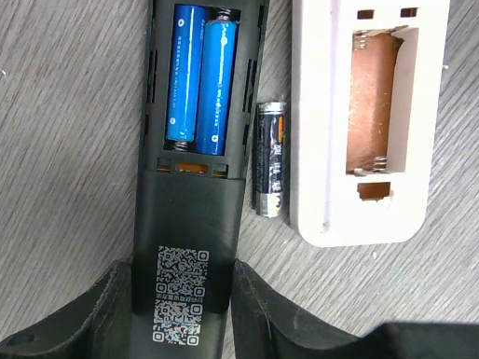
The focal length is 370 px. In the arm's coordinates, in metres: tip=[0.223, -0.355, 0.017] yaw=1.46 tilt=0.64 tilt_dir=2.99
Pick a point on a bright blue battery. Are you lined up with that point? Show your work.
Bright blue battery: at (188, 17)
Spot straight below the gripper: (182, 268)
Error right in the picture ~ 0.002 m
Error up in the picture ~ 0.090 m
Picture right, in the arm's axes = (cos(yaw), sin(yaw)) = (cos(1.46), sin(1.46)) = (0.111, 0.994)
Picture up, in the arm's axes = (-sin(yaw), cos(yaw)) = (-0.994, 0.111)
Move = error right * picture right + error up * picture up = 0.002 * (0.111, 0.994) + 0.090 * (-0.994, 0.111) = (-0.089, 0.012) m
Target = tip + move = (0.223, -0.355) + (-0.089, 0.012) = (0.134, -0.343) m
Distance to move = sqrt((-0.089)**2 + 0.012**2) = 0.090 m
Lined up (within 0.02 m)? 0.090 >= 0.02, so no
